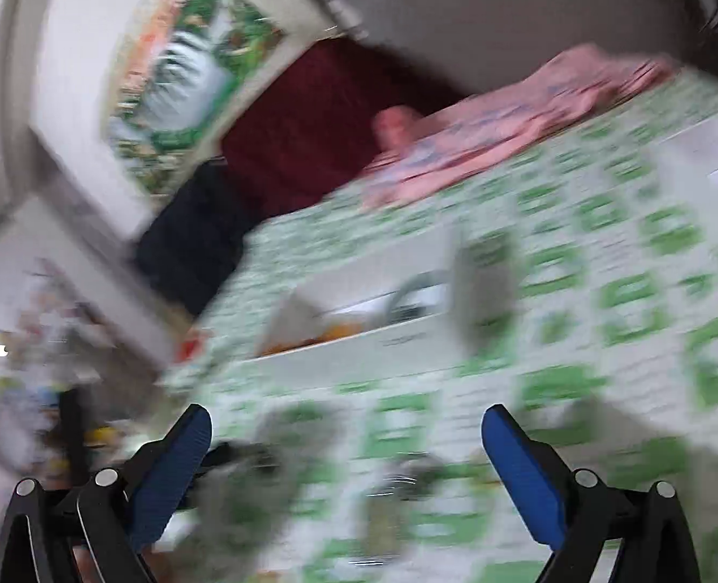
Depth estimate for the spot at 513,236, please. [meters] Reply in plain English.
About 0.243 m from the camera.
Give the 3D distance separating the spot at 273,268 and the spot at 513,236. [meters] Reply in plain English.
Around 0.450 m.
what is distance of the spot at 182,149 to the camera
[meters] Reply in plain English.
Approximately 0.977 m.
